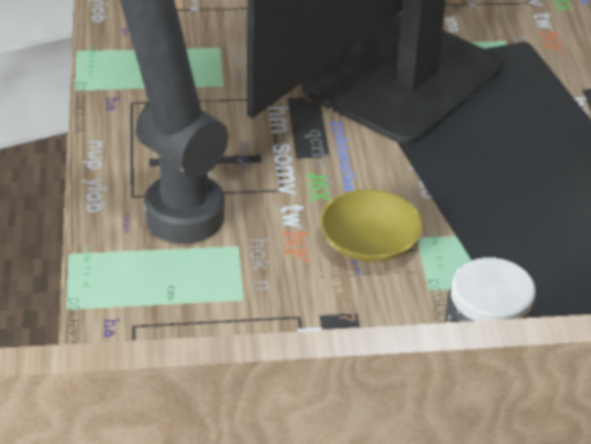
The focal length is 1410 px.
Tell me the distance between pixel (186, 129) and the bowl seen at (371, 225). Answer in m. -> About 0.24 m
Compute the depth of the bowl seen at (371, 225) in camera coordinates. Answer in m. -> About 1.50 m
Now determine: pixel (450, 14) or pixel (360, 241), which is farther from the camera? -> Pixel (450, 14)
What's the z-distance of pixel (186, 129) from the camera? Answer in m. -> About 1.39 m
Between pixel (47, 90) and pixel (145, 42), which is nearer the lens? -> Pixel (145, 42)
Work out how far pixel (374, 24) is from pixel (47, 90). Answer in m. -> About 1.47 m
